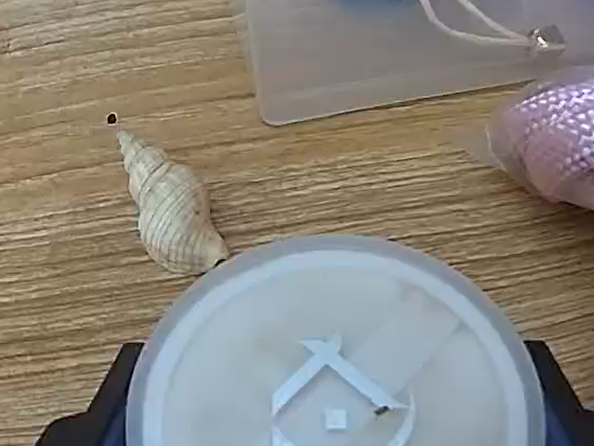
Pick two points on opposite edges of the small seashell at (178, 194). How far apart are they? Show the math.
Real size ≈ 1.5 cm
Endpoints: (138, 209), (204, 186)
Size in pixels = √((204 - 138)² + (209 - 186)²) = 70 px
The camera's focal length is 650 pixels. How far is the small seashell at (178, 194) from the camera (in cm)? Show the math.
Distance = focal length · real size / size in pixels = 650 · 1.5 / 70 = 13.9 cm
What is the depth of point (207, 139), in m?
0.167
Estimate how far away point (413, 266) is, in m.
0.108
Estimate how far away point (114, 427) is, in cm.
8.9
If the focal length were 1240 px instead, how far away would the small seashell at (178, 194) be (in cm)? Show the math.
Distance = focal length · real size / size in pixels = 1240 · 1.5 / 70 = 26.6 cm
